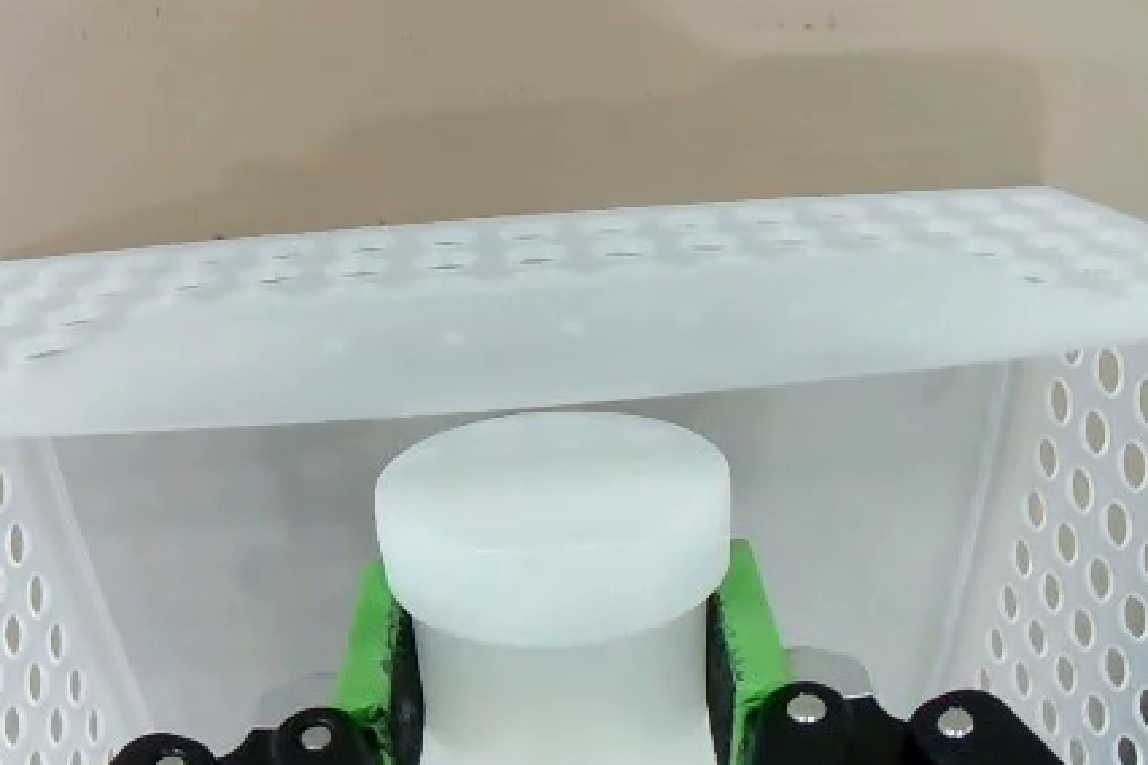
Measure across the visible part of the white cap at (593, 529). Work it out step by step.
Actual size ≈ 4.7 cm
Edge pixels: (378, 529), (728, 529)
Size in pixels = 728 − 378 = 350 px
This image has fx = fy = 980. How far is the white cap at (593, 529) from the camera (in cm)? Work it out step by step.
Depth = focal length × actual size ÷ size in pixels = 980 × 4.7 ÷ 350 = 13.2 cm
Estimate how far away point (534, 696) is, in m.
0.125
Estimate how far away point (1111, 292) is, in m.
0.088
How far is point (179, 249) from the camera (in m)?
0.153
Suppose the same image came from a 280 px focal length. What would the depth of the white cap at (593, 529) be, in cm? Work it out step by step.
Depth = focal length × actual size ÷ size in pixels = 280 × 4.7 ÷ 350 = 3.8 cm
